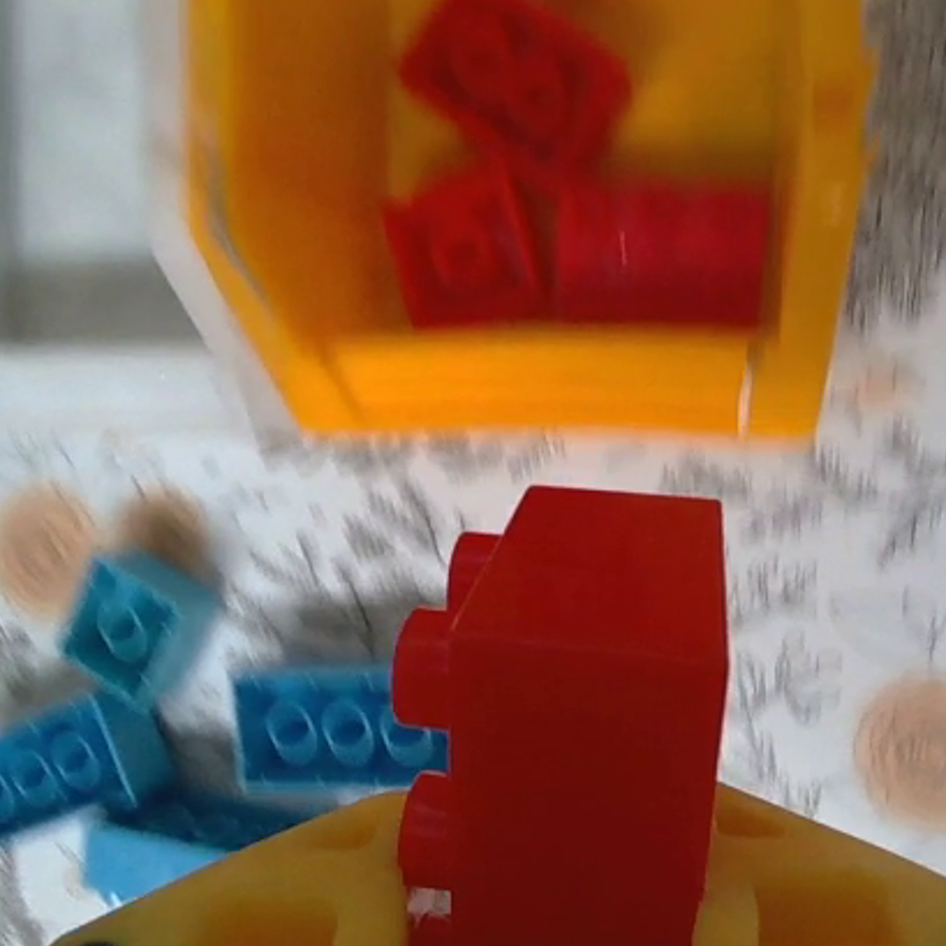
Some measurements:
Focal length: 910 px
Question: With pixel columns counted from the left edge, is the orange-yellow container located at (736, 33)'s column minus the centre column positive or negative?
Answer: positive

Question: The orange-yellow container located at (736, 33) would fall on which page of a book spread, right or left, if the image is printed mirrored?
Answer: left

